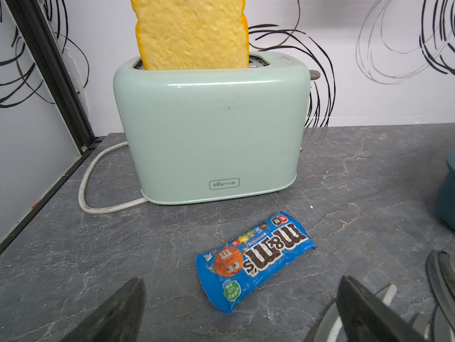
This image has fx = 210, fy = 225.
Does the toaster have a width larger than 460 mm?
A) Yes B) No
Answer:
B)
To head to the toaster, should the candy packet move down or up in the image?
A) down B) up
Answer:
B)
